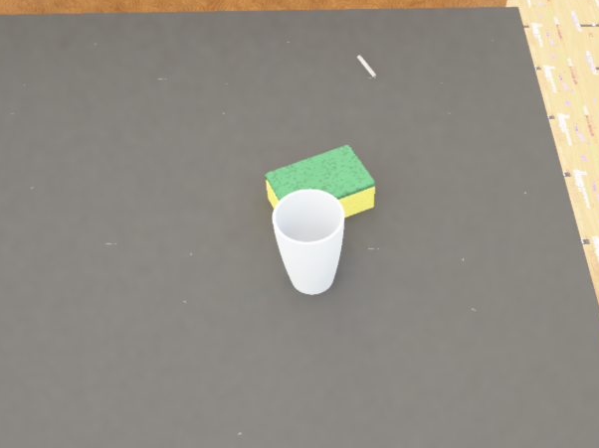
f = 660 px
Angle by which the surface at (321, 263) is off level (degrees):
84
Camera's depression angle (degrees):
51
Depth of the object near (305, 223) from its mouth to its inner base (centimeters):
8
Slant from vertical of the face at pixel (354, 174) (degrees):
90
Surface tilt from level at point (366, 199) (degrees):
90
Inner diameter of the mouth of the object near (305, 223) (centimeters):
5
